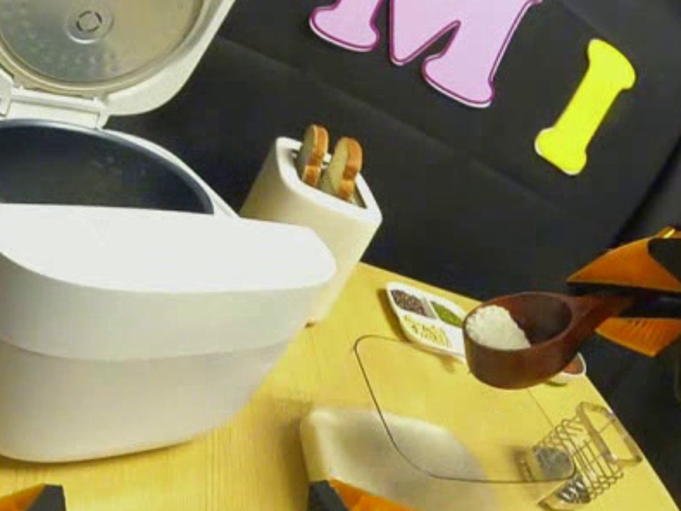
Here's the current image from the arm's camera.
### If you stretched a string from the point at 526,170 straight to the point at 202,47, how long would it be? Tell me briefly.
Around 676 mm, point to point.

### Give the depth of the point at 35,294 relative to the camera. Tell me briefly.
203 mm.

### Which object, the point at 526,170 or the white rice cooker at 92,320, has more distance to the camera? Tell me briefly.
The point at 526,170, by depth.

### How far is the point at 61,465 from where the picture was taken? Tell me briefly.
302 mm, roughly.

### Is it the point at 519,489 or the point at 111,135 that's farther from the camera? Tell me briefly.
Farther: the point at 519,489

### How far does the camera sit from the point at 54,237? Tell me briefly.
Roughly 216 mm from the viewpoint.

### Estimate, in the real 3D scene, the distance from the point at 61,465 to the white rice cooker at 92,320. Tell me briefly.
About 162 mm, straight-line.

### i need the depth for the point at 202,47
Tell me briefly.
About 467 mm from the camera.

